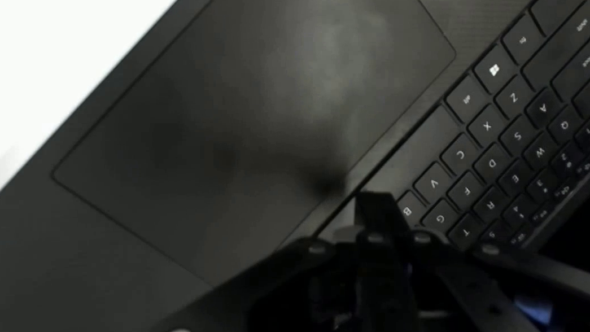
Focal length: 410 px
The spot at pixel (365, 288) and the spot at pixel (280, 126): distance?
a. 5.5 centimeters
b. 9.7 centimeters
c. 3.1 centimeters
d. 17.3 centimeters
b.

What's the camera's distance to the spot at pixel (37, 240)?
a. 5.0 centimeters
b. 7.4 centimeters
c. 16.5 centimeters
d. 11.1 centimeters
c.

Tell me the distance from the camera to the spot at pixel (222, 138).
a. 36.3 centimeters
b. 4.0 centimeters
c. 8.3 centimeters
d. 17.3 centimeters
d.

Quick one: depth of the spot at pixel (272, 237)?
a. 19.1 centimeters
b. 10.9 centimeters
a.

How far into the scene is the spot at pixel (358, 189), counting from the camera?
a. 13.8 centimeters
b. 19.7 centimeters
b.

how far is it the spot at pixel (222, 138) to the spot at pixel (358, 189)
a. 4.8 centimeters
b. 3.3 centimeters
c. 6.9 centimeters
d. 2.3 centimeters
c.

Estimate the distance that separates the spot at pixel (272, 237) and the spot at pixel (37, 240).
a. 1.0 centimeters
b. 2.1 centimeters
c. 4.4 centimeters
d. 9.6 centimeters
d.

